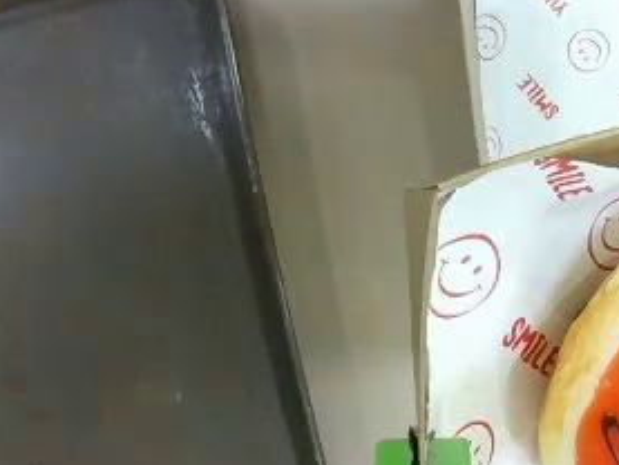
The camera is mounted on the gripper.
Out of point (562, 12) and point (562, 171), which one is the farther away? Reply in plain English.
Point (562, 12) is further away.
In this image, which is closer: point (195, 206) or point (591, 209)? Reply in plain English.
Point (591, 209) sits closer.
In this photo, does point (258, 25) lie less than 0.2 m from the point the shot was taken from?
nope
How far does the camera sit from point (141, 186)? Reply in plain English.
It's 0.342 m away.
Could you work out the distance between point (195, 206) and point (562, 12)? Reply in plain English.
Looks like 0.172 m.
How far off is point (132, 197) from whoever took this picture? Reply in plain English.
Depth: 0.343 m.
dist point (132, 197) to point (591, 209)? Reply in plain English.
Close to 0.238 m.
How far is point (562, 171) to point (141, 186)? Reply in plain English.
Close to 0.234 m.
